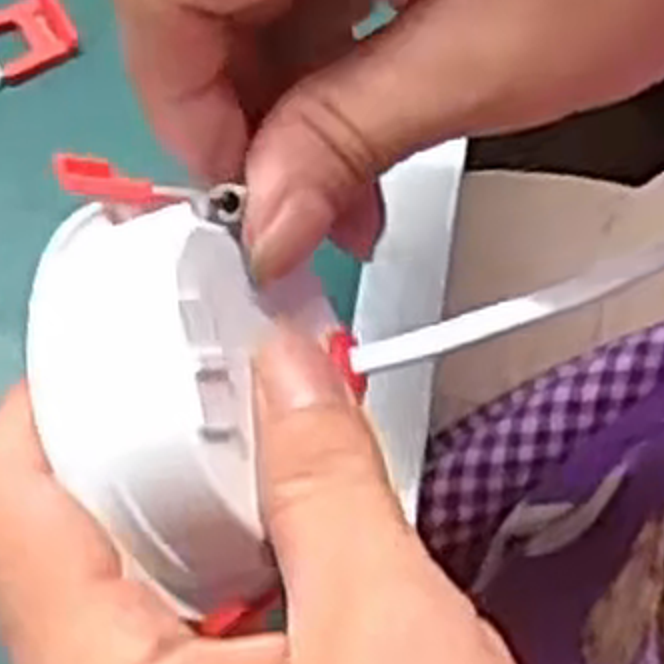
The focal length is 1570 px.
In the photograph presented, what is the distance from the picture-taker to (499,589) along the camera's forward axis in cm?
48.0

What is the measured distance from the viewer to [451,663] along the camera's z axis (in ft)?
0.73

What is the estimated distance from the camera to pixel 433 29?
9.86 inches

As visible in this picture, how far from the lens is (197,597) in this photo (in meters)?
0.26

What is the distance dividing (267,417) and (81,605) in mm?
43

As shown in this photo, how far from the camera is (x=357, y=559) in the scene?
0.23 meters

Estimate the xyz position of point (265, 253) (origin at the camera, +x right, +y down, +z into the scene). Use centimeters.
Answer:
(-1.1, -1.3, 25.9)

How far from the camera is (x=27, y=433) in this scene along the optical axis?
240 mm

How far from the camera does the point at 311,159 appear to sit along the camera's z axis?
25.9cm

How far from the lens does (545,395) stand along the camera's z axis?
497mm

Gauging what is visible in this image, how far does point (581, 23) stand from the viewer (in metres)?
0.25

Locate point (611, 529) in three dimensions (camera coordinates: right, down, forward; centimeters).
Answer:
(8.2, 5.8, 46.7)

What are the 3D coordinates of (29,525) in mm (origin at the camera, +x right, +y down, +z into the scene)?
(-44, 28, 231)
